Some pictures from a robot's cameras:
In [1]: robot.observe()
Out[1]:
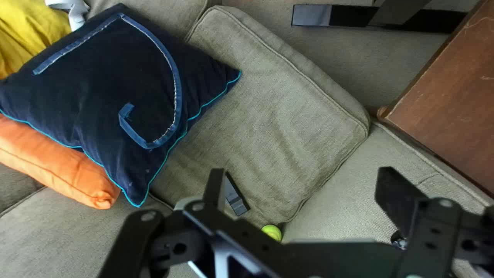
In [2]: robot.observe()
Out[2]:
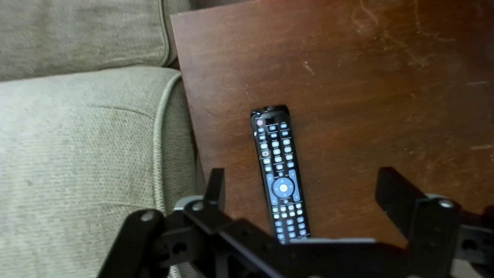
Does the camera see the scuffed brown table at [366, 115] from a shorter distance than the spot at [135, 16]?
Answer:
yep
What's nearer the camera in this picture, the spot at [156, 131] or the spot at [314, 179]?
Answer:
the spot at [156, 131]
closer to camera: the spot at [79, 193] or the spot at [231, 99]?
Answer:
the spot at [79, 193]
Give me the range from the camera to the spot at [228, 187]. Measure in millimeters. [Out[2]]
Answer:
388 mm
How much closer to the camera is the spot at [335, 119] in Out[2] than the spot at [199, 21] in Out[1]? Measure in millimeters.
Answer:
386 mm
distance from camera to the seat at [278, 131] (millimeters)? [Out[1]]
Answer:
776 mm
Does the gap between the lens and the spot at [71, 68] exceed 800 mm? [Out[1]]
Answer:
nope
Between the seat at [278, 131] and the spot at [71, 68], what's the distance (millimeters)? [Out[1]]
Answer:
503 mm
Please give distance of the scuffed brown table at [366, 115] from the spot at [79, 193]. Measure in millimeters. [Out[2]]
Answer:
358 mm
